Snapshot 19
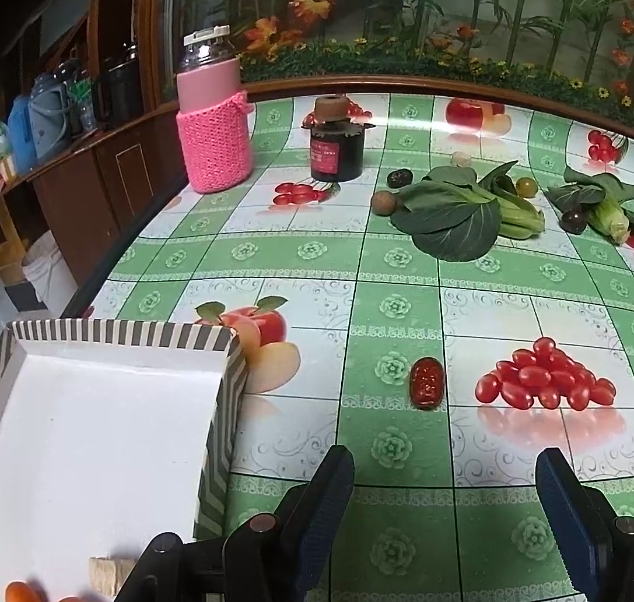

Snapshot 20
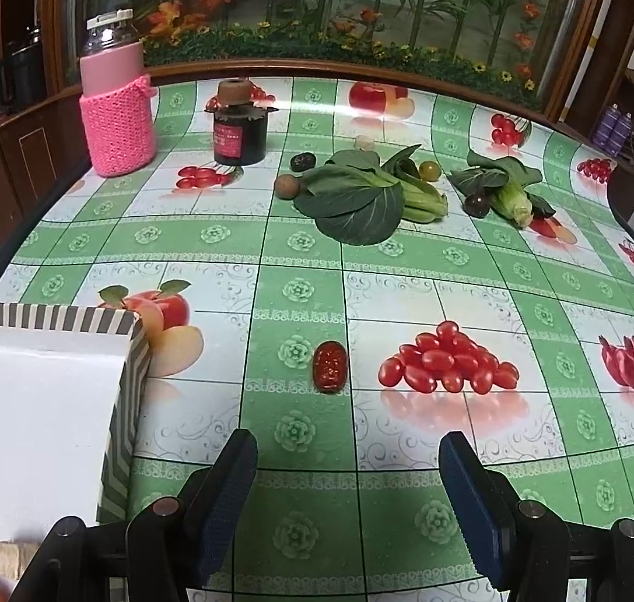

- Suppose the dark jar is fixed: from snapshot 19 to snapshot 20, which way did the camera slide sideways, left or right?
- Right
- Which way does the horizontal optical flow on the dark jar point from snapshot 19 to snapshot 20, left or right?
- Left
